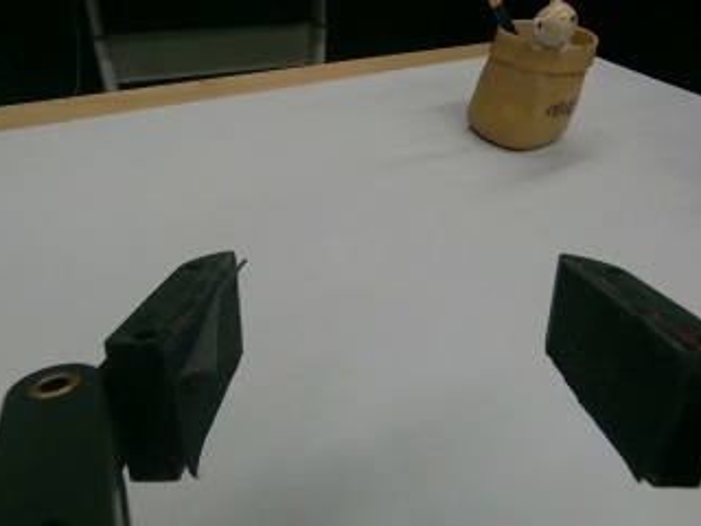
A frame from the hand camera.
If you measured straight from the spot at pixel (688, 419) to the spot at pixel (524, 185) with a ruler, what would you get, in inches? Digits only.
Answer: 11
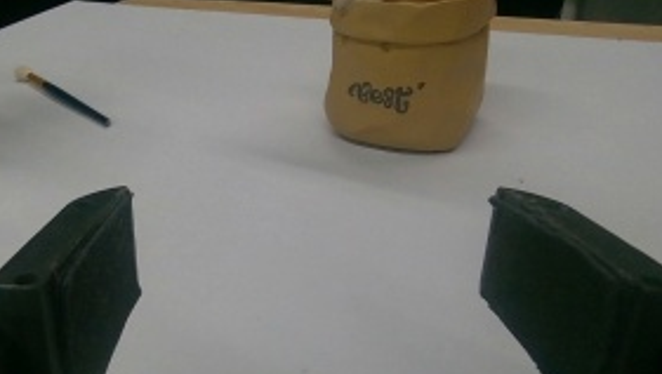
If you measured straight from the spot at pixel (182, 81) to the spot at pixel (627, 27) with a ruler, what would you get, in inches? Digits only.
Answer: 14
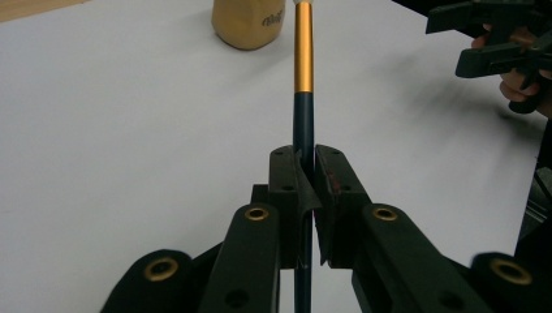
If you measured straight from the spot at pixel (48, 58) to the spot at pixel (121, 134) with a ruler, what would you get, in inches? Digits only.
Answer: 5
